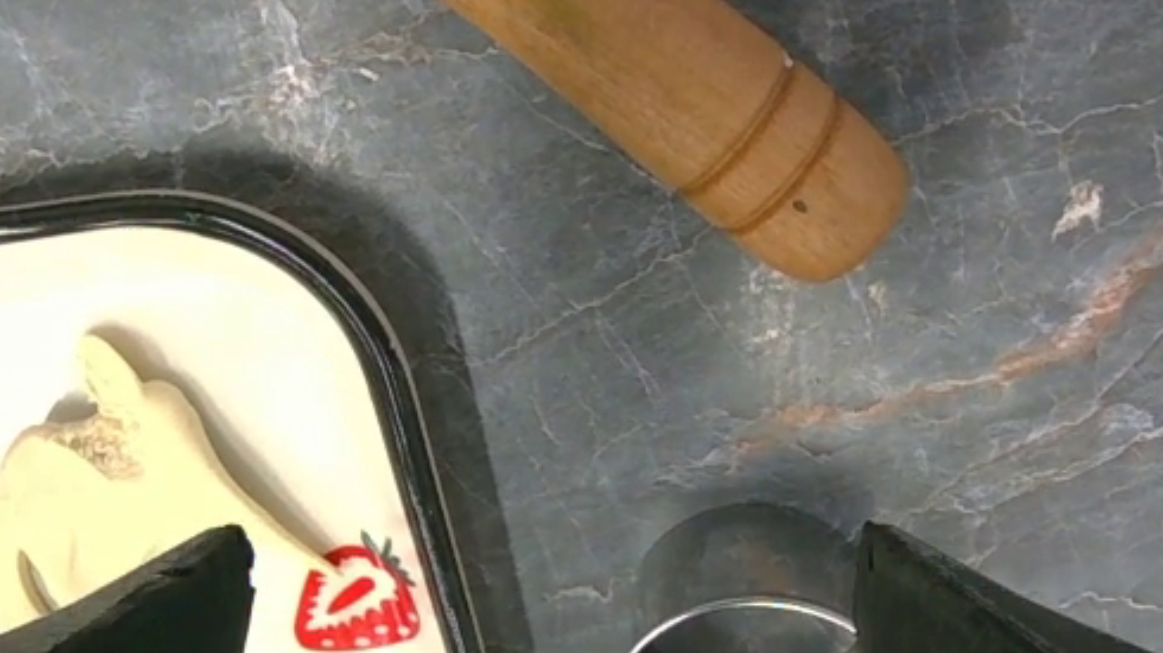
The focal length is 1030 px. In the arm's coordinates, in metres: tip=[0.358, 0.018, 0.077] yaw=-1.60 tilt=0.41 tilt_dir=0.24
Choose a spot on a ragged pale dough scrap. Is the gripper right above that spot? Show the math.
Ragged pale dough scrap: pixel (115, 485)
Where the gripper would land: (594, 349)
Offset right in the image ≈ -0.107 m
Offset up in the image ≈ -0.034 m
Image right, in the arm's axes = (cos(yaw), sin(yaw)) = (cos(-1.60), sin(-1.60)) = (-0.029, -1.000)
Image up, in the arm's axes = (-sin(yaw), cos(yaw)) = (1.000, -0.029)
Move = offset right × image right + offset up × image up = -0.107 × (-0.029, -1.000) + (-0.034) × (1.000, -0.029) = (-0.031, 0.108) m
Goal = tip + move = (0.358, 0.018) + (-0.031, 0.108) = (0.327, 0.126) m
Distance to move = √((-0.031)² + 0.108²) = 0.112 m
Lined up (within 0.02 m)? 0.112 ≥ 0.02, so no
